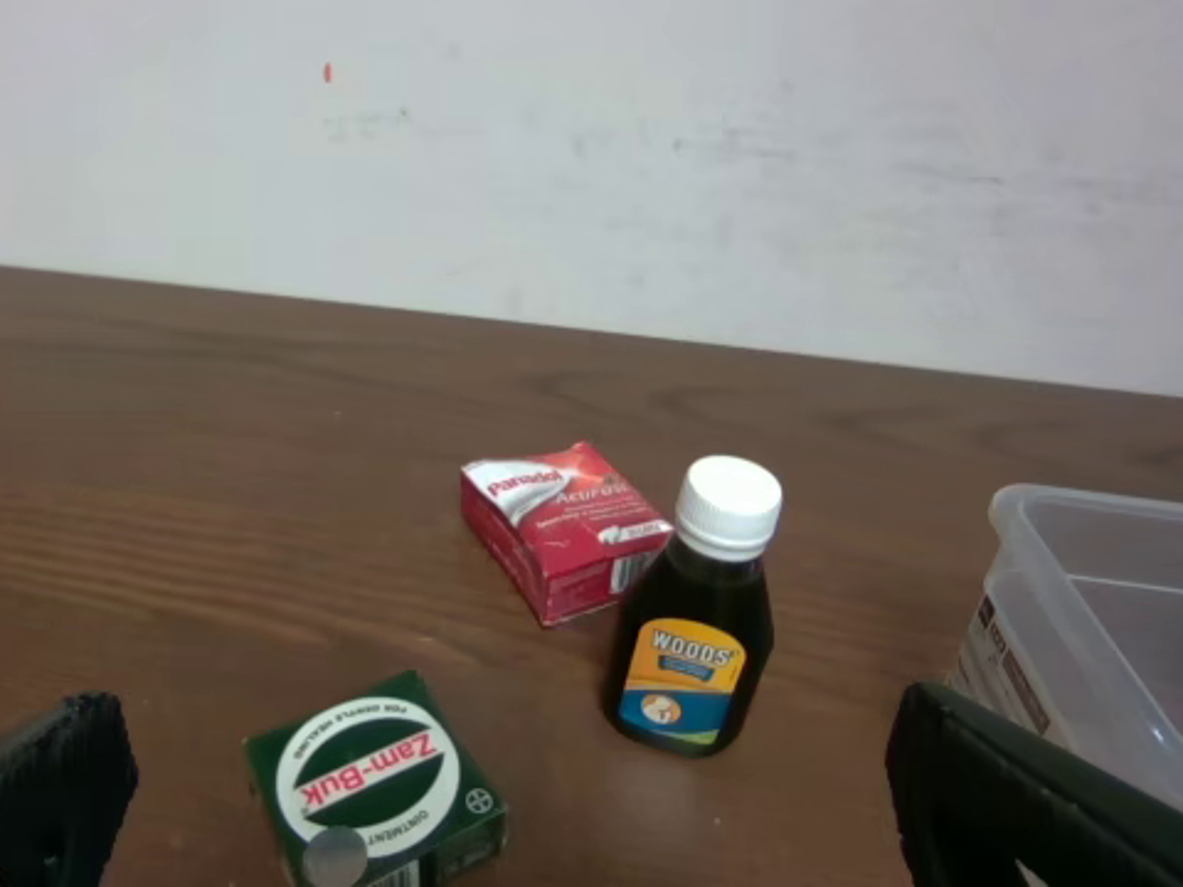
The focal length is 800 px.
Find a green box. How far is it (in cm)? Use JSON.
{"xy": [368, 772], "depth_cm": 24.7}
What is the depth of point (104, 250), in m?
0.630
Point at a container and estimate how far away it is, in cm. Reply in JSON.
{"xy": [1144, 592], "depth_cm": 28.7}
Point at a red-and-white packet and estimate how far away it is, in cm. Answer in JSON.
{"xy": [570, 528], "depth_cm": 34.3}
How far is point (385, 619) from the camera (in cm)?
34.0
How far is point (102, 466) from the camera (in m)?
0.421
